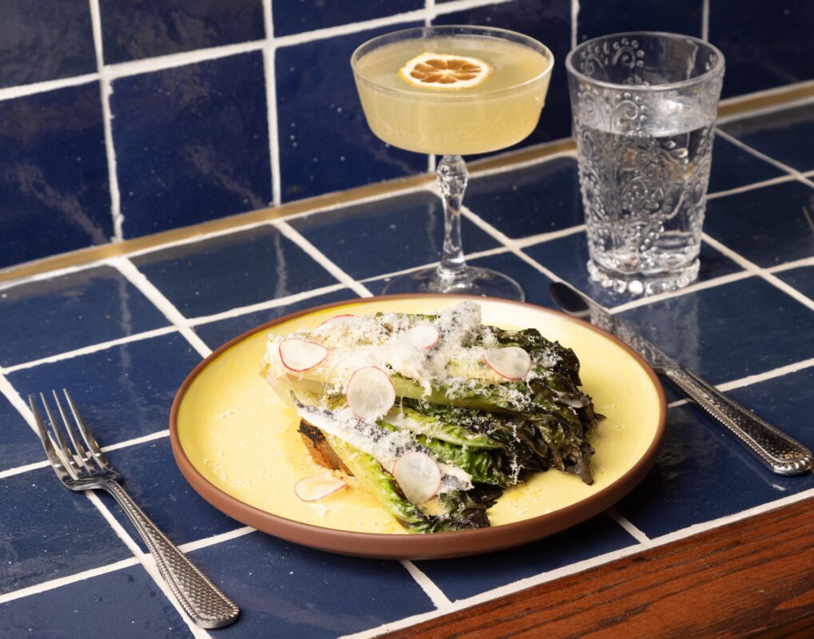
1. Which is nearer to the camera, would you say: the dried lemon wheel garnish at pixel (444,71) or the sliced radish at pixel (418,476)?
the sliced radish
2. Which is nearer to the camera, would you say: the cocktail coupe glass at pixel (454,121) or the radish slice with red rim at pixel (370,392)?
the radish slice with red rim
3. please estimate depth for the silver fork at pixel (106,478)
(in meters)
1.006 m
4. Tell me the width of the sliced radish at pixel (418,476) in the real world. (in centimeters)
2.4 cm
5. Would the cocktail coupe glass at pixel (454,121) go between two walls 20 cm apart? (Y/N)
Y
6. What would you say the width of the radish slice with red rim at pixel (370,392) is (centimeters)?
2.6 cm
